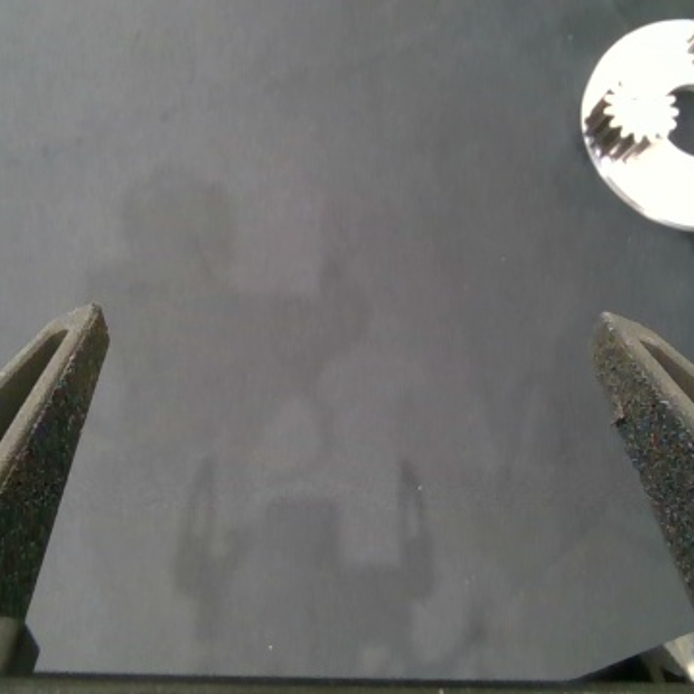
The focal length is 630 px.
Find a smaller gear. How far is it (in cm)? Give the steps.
Location: (633, 118)
Edge pixels: (613, 89), (646, 145)
Span in pixels = √((646 - 613)² + (145 - 89)²) = 65 px
True span ≈ 3.6 cm
Distance = focal length · true span / span in pixels = 630 · 3.6 / 65 = 34.9 cm
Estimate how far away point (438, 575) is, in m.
0.31
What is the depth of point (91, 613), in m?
0.30
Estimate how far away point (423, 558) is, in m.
0.31
